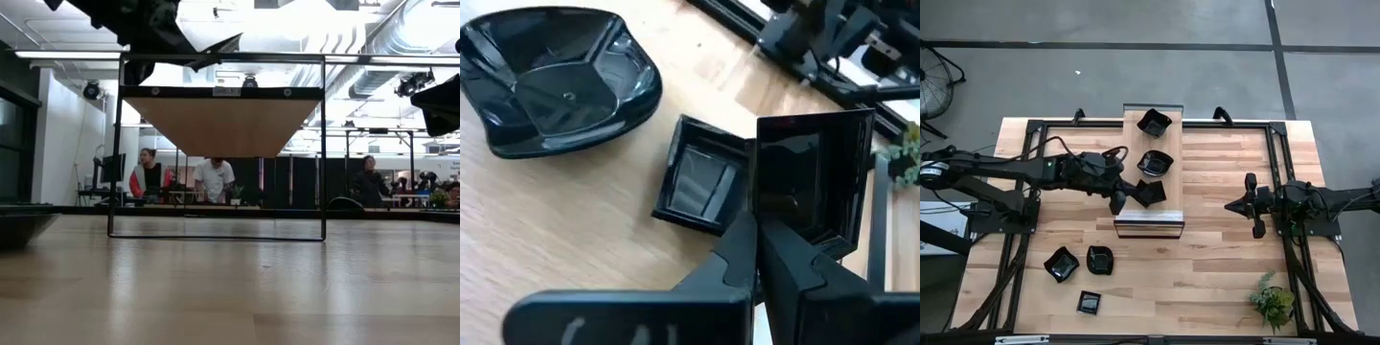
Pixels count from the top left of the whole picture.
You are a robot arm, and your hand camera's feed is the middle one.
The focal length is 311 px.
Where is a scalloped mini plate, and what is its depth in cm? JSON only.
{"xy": [552, 81], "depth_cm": 16.9}
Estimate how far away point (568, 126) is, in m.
0.160
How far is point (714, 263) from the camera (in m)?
0.069
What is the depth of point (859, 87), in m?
0.585
